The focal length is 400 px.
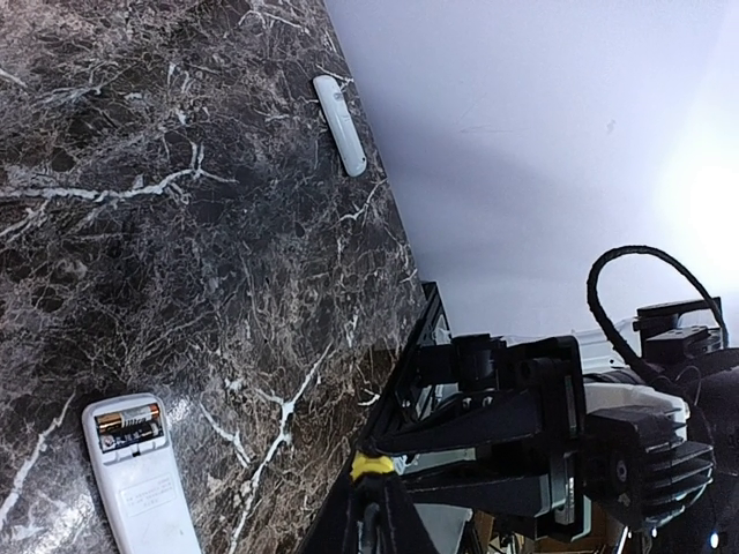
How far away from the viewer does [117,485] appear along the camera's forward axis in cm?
17.2

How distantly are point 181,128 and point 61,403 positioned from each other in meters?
0.22

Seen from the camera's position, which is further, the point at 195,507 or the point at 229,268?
the point at 229,268

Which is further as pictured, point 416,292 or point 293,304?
point 416,292

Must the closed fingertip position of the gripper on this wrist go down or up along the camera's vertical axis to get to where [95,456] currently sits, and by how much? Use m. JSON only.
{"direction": "down", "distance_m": 0.044}

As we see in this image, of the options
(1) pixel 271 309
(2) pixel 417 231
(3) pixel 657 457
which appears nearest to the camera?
(3) pixel 657 457

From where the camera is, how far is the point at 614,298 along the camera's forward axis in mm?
658

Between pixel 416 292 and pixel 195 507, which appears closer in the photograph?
pixel 195 507

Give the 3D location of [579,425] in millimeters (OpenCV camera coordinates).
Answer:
(98, 66, 151)

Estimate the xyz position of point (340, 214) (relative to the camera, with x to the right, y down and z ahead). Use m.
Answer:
(-0.024, -0.079, 0.483)

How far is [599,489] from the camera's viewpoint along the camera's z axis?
113 mm

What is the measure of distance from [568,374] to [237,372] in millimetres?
237

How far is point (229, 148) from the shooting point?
1.062ft

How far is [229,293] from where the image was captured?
30.3cm

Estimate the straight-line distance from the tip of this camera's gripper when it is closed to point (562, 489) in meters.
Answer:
0.11

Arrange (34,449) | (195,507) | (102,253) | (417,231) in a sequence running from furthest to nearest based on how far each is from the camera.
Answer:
(417,231), (195,507), (102,253), (34,449)

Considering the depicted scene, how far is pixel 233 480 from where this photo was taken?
0.881ft

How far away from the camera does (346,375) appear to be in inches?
17.28

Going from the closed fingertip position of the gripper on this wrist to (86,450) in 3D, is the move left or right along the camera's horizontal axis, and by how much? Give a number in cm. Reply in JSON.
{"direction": "left", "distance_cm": 15.9}

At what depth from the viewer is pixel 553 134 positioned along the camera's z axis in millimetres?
579

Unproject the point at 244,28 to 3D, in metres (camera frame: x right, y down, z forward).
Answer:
(-0.125, -0.271, 0.358)

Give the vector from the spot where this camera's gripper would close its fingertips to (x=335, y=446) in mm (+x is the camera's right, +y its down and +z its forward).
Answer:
(-28, 123, 302)

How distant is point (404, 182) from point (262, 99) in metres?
0.38

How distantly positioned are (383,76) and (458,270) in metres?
0.39

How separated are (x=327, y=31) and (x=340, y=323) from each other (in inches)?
17.62

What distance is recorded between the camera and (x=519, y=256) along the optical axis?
695 millimetres

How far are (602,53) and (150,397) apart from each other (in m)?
0.73
